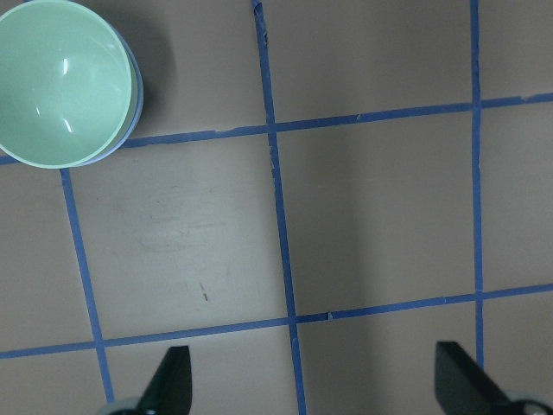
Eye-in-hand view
Tell me how to nudge the arm so it's aiming right at the green bowl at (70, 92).
A. 24.0 cm right / 15.1 cm down
B. 24.0 cm left / 15.1 cm up
C. 24.0 cm left / 15.1 cm down
D. 24.0 cm right / 15.1 cm up
Answer:
B.
how far ahead along the gripper direction is the green bowl
A. 48.2 cm
B. 29.0 cm
Answer:
B.
